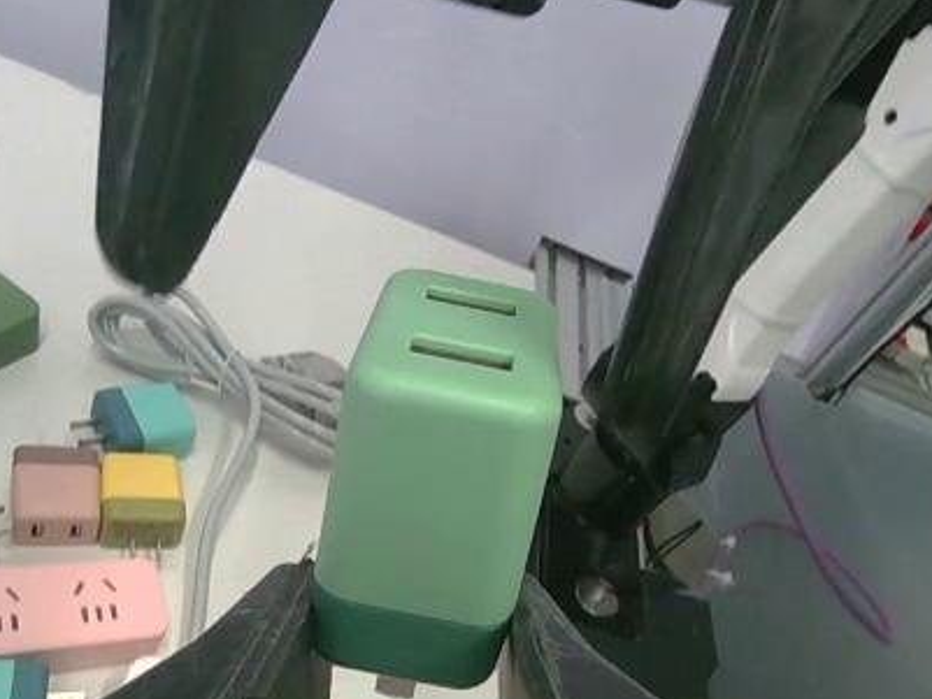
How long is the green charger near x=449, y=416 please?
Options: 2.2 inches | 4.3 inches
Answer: 2.2 inches
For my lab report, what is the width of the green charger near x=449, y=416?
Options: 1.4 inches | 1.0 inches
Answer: 1.0 inches
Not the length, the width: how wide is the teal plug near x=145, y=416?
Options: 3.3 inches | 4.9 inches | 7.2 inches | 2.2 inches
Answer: 2.2 inches
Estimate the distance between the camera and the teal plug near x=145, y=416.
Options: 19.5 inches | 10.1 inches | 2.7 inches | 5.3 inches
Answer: 19.5 inches
